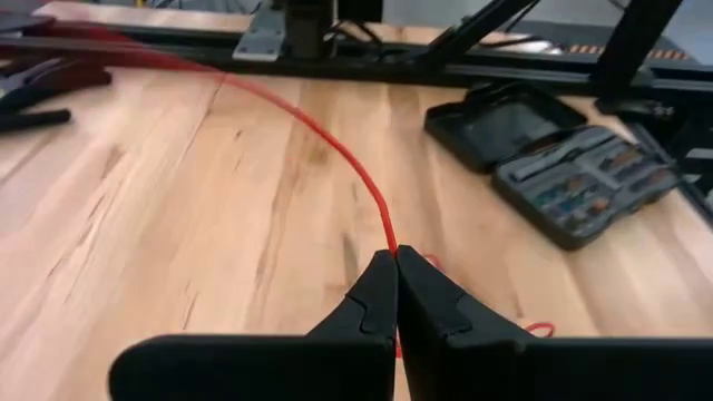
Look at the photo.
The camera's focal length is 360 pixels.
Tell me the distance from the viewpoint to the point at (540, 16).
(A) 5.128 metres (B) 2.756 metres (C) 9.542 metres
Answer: B
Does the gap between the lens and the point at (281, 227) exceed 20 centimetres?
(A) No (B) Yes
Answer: B
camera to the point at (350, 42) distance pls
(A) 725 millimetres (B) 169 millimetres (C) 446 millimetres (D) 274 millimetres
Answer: C
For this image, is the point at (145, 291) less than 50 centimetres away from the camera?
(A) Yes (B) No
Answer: A
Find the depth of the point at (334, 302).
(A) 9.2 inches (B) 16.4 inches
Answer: A
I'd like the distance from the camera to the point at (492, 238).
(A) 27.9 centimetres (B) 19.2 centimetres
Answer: A
